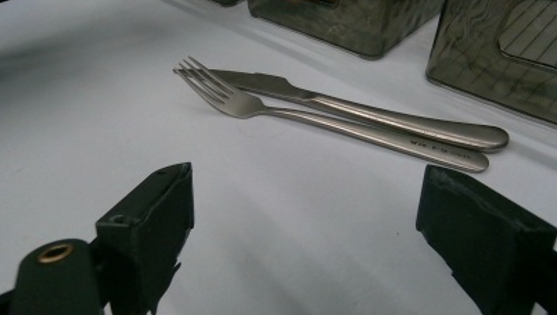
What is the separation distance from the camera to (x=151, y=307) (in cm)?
6.9

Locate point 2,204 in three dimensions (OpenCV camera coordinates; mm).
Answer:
(-163, 28, 174)

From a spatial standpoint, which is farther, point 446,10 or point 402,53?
point 402,53

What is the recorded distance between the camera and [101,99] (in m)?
0.234

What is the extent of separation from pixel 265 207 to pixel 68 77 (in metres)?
0.234

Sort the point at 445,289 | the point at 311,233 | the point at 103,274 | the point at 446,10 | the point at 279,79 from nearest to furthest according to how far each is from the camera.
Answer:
the point at 103,274 < the point at 445,289 < the point at 311,233 < the point at 446,10 < the point at 279,79

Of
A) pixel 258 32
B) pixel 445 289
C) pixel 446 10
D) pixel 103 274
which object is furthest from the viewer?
pixel 258 32

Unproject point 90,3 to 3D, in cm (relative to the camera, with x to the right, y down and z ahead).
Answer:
(-24.1, -19.8, 38.2)

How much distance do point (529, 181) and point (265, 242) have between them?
5.02 inches

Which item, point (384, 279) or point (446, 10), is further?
point (446, 10)

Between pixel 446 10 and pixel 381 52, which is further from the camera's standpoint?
pixel 381 52

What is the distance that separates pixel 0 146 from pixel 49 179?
66mm

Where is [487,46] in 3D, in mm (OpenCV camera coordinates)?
(113, -60, 163)

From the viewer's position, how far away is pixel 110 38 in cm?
30.7

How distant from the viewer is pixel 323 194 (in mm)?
151

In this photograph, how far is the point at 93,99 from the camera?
9.27 inches

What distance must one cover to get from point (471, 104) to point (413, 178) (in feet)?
0.229

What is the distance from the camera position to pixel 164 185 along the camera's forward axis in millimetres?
79

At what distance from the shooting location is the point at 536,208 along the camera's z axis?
13.3 cm

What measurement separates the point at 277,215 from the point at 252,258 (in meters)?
0.024

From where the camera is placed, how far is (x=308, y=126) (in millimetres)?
185

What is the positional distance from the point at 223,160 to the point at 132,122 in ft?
0.272

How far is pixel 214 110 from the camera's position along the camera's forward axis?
0.208m
